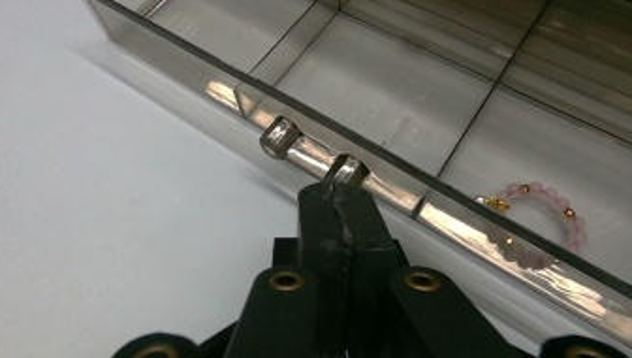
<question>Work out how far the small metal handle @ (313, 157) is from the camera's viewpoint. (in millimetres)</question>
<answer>137 mm.</answer>
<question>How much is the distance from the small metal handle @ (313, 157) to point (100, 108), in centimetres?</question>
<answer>9.0 cm.</answer>
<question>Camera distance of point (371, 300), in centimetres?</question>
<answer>7.3 cm.</answer>
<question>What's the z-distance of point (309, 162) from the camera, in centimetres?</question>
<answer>13.9 cm.</answer>
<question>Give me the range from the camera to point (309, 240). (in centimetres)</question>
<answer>7.5 cm.</answer>
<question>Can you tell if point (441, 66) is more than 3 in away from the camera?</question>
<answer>Yes.</answer>
